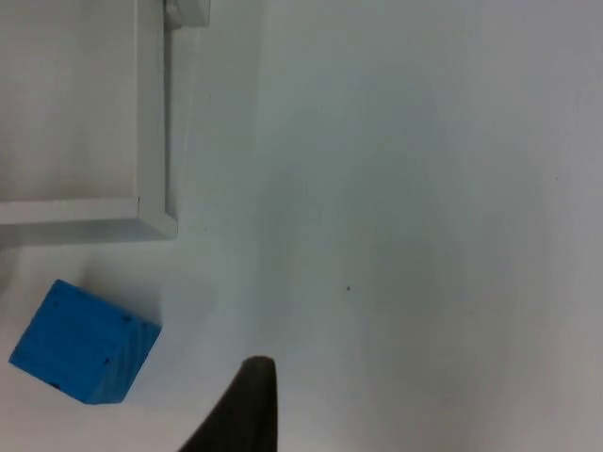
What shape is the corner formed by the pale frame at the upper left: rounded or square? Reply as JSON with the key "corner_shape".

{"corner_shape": "square"}

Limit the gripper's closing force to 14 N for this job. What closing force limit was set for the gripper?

The gripper's closing force is limited to 14 N.

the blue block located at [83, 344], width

6.5 cm

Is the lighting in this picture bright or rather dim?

Rather dim

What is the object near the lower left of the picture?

It is a blue block.

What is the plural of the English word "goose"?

Geese

